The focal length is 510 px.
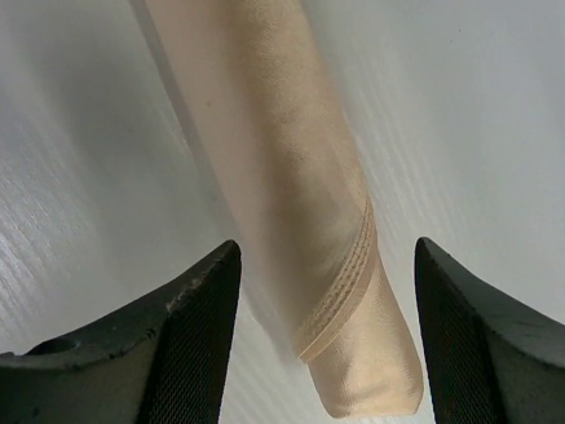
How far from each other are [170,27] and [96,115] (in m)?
0.04

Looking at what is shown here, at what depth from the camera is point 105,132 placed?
158 millimetres

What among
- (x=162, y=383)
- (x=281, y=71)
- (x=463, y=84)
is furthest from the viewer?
(x=463, y=84)

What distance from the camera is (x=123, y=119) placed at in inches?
6.26

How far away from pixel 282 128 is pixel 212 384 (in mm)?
74

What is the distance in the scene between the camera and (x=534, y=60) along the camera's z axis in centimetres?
21.3

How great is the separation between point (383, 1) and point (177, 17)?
7.9 cm

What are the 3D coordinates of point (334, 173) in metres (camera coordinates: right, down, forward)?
(0.017, -0.012, 0.161)

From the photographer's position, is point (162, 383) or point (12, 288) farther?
point (12, 288)

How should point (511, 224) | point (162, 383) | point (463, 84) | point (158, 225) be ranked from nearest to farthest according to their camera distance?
point (162, 383) → point (158, 225) → point (463, 84) → point (511, 224)

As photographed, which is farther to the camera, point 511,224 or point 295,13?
point 511,224

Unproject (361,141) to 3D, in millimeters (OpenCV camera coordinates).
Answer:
(30, -27, 190)

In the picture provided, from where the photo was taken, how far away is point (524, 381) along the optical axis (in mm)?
63

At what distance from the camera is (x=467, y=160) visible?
0.21 meters

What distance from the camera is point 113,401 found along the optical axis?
6.5 centimetres

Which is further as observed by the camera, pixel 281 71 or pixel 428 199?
pixel 428 199

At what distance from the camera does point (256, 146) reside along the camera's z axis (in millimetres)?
156

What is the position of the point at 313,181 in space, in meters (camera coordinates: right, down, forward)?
(0.010, -0.010, 0.158)

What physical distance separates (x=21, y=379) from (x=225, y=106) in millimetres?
117

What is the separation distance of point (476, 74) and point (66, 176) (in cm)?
16.0

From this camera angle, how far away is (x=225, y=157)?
0.539 ft

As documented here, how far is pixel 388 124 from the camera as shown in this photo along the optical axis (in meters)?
0.19

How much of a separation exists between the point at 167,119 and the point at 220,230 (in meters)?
0.04
